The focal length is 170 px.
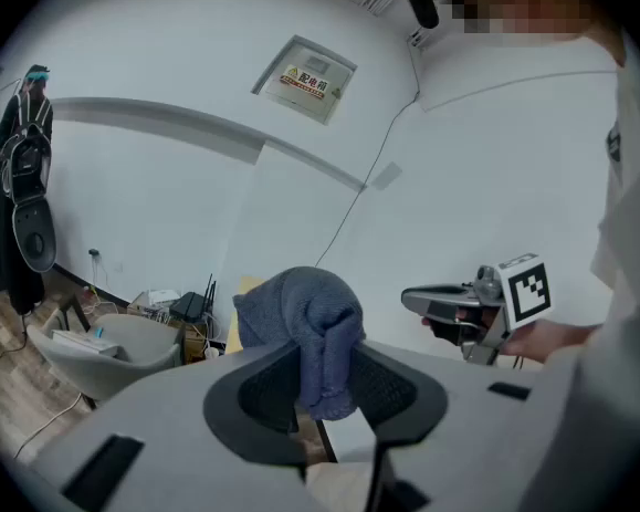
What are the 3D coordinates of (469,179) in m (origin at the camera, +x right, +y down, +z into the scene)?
(0.634, -0.330, 0.532)

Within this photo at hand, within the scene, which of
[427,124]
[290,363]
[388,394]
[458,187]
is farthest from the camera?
[427,124]

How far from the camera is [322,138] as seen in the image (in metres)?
0.842

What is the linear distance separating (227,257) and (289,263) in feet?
1.278

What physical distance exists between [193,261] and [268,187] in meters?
0.703

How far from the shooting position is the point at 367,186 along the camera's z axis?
1.018 metres

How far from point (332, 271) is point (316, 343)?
1.058 m

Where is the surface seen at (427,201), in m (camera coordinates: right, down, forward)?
(0.521, -0.267, 0.710)

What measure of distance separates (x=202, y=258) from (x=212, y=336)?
534 millimetres

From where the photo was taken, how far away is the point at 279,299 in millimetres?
107

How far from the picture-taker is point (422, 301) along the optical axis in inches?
7.91

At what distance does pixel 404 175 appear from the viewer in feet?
2.914

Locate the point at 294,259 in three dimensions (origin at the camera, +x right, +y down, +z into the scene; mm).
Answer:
(-165, 21, 1073)

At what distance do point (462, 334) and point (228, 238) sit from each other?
112.1cm

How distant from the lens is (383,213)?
38.10 inches

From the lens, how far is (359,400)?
3.36 inches

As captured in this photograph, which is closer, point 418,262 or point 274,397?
point 274,397

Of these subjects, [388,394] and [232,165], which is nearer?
[388,394]

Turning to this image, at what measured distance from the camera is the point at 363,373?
85 mm

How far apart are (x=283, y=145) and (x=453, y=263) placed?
3.347 ft

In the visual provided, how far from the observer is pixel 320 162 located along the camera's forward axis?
912mm

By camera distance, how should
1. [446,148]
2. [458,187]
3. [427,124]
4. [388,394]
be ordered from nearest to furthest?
[388,394] → [458,187] → [446,148] → [427,124]
